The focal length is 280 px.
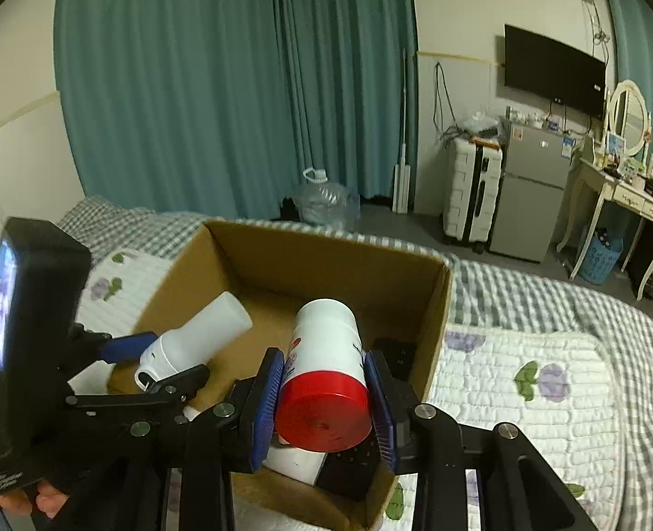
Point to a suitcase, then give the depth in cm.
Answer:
(468, 194), 140.1 cm

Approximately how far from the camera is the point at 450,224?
154.5 centimetres

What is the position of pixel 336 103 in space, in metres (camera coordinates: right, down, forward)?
(0.074, -1.194, 1.852)

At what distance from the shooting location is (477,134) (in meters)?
1.25

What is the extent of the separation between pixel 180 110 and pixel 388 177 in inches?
59.19

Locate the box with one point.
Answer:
[436, 324]

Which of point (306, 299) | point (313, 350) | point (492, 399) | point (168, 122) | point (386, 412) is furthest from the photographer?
point (168, 122)

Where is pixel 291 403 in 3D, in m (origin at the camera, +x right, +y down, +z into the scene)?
(-0.012, 0.045, 0.085)

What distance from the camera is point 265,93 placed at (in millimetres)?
1627

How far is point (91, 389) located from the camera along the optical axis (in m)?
0.23

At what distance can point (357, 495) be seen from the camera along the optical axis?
0.17 meters

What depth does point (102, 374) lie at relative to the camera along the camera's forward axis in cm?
25.6

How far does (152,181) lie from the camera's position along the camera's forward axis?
107.5 cm

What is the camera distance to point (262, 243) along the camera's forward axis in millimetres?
258

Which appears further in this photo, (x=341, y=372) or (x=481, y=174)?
(x=481, y=174)

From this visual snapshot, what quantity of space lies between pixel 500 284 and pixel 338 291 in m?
0.23

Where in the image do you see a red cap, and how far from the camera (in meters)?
[324, 411], 0.086 meters

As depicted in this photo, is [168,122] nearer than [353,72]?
Yes

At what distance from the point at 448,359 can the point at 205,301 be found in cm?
25.6

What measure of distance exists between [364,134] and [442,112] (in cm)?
57.9
